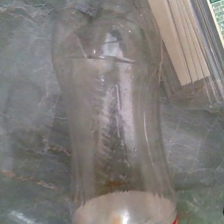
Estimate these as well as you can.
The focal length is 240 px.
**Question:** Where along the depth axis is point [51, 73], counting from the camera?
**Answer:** About 6 in.

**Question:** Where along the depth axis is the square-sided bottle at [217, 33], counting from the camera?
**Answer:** About 5 in.

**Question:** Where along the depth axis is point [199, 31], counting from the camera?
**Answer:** About 5 in.

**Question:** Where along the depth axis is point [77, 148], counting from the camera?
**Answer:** About 6 in.

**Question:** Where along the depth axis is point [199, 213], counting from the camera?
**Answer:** About 7 in.

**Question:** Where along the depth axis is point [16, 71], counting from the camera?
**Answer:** About 6 in.

